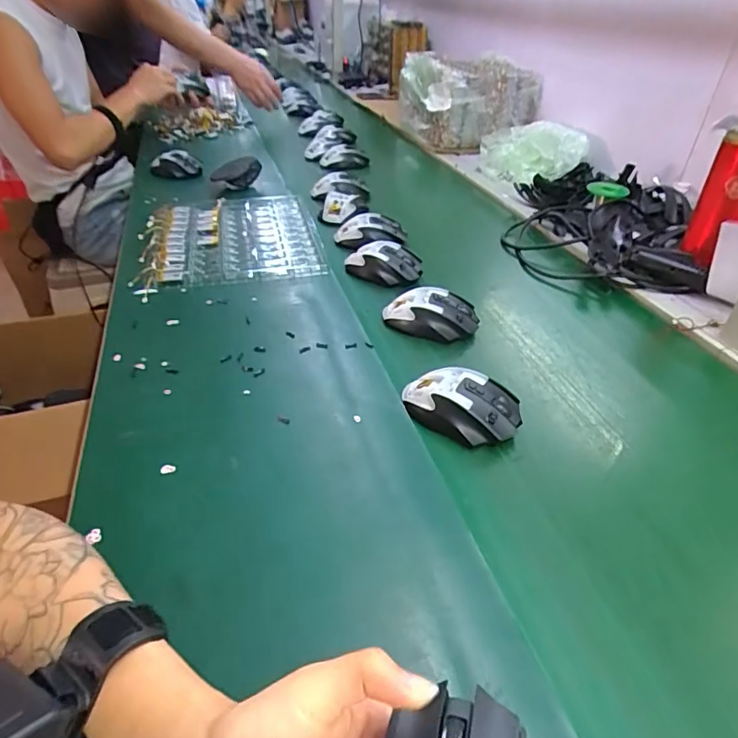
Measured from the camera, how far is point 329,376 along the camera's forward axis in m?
0.538

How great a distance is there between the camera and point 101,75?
1410 mm

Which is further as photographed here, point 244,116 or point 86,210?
point 244,116

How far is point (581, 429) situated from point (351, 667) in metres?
0.361

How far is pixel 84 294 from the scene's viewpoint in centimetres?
124.5

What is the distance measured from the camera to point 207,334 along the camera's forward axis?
0.591m

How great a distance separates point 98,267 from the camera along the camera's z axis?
1.287 meters

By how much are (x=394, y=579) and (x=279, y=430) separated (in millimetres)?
178

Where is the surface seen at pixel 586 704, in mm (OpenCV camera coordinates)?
(133, 206, 307)

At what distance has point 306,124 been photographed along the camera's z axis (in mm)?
1373

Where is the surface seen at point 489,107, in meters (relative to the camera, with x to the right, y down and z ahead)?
(0.289, -0.627, 1.198)

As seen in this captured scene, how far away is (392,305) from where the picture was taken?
0.639 metres

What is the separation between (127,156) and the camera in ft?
4.434

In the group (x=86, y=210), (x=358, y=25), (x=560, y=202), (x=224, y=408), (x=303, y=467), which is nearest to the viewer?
(x=303, y=467)

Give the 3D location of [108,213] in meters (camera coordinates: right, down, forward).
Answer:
(-0.615, -0.365, 1.179)

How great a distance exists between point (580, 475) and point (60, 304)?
4.310 feet

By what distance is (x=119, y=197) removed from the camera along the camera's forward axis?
1.234 m

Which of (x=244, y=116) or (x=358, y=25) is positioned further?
(x=358, y=25)

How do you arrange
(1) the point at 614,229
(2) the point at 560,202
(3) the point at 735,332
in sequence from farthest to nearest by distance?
(2) the point at 560,202
(1) the point at 614,229
(3) the point at 735,332

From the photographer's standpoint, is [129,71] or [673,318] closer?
[673,318]

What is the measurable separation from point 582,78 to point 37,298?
62.60 inches

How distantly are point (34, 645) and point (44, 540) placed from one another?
0.063 metres

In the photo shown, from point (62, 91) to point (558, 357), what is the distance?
48.25 inches
